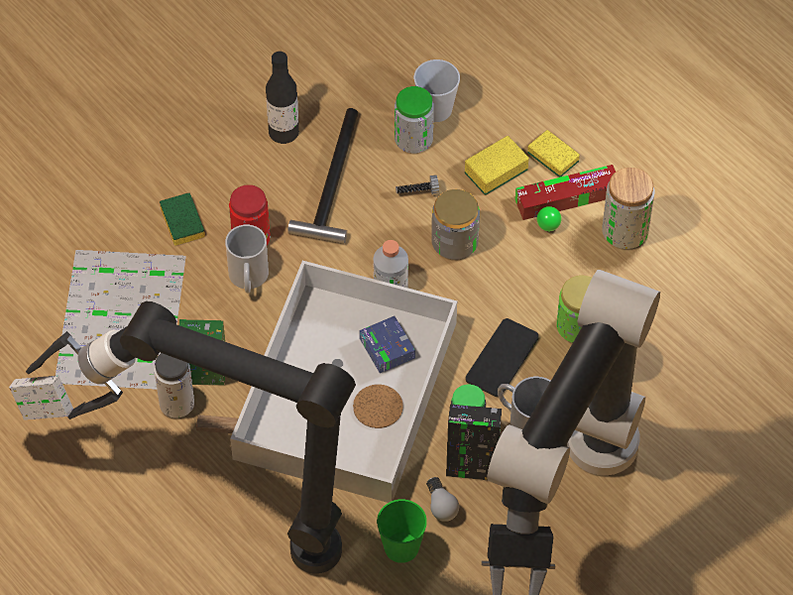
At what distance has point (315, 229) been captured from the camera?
15.657 ft

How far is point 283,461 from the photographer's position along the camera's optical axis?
447.5 cm

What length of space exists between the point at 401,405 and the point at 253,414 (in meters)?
0.27

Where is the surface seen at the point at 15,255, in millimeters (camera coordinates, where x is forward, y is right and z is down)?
(4770, -722, -80)

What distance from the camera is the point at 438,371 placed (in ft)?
15.17

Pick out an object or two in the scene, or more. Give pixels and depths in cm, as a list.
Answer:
- hammer [329, 189]: 482.3 cm
- box [387, 344]: 462.3 cm

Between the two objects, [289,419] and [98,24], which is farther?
[98,24]

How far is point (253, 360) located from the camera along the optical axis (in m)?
4.04

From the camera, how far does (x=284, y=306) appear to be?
15.150 feet

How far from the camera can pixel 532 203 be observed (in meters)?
4.79

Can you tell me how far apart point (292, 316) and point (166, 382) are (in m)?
0.33

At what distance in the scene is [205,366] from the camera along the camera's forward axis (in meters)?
4.11

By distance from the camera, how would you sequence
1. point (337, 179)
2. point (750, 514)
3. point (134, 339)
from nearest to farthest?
point (134, 339), point (750, 514), point (337, 179)

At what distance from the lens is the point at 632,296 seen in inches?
161.21

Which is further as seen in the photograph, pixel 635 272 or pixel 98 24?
pixel 98 24

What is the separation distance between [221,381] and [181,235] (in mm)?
328

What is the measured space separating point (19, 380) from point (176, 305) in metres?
0.42

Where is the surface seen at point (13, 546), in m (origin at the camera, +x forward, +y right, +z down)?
(4.431, -0.674, 0.439)
